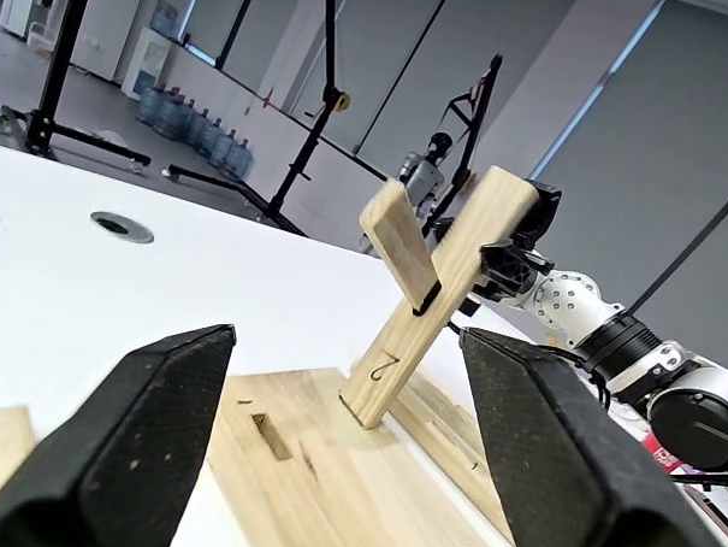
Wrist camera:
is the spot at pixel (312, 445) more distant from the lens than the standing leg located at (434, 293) no
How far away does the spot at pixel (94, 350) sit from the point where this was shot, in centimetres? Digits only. 22.8
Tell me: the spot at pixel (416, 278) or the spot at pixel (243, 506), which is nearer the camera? spot at pixel (243, 506)
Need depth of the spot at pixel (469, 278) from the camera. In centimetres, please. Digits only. 29.2
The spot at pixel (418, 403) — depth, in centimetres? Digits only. 37.9
